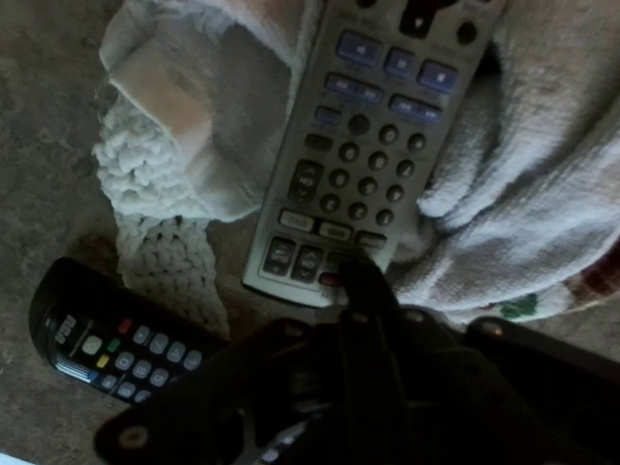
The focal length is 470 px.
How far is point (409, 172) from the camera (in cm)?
15.1
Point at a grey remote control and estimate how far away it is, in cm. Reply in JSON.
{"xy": [399, 49], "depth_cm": 13.6}
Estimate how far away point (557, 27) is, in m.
0.136
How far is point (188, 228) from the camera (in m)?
0.209
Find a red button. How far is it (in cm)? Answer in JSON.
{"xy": [330, 279], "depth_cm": 16.3}
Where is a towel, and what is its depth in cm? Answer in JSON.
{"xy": [568, 131], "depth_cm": 14.4}
